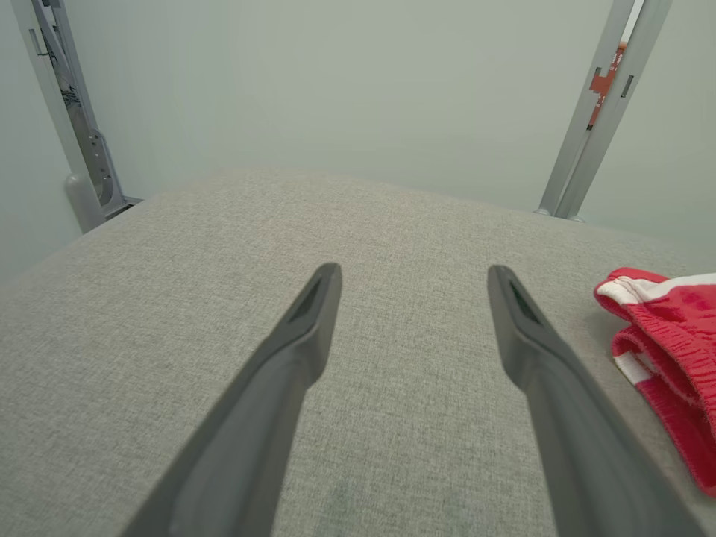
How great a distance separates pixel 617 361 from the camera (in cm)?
21.2

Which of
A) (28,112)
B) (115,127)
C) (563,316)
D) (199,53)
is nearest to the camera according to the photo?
(563,316)

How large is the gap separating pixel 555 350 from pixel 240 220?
31.6cm

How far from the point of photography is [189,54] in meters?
0.720

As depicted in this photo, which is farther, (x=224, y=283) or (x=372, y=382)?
(x=224, y=283)

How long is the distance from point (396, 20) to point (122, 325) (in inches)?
23.70

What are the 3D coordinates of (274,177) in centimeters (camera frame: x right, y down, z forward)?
(-9.6, -10.8, 43.5)

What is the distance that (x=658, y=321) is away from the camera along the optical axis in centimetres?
18.5

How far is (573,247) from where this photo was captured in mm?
326

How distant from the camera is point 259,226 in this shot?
13.11 inches

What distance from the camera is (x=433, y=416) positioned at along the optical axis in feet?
0.621

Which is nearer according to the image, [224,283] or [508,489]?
[508,489]

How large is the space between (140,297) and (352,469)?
18.5cm

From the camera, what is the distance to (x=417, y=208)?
1.230 ft

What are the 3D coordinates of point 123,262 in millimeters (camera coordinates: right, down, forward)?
(-177, -5, 293)

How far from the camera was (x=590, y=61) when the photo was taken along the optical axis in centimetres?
52.6

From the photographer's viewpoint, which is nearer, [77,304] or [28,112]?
[77,304]

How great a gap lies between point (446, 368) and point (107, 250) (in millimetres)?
280

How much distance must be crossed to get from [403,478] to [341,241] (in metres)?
0.193

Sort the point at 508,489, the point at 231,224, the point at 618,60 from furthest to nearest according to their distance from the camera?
the point at 618,60, the point at 231,224, the point at 508,489

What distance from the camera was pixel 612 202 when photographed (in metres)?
0.640

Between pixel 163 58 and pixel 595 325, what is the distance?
0.877m

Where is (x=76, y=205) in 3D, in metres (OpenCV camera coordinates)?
(-0.487, -0.110, 0.669)
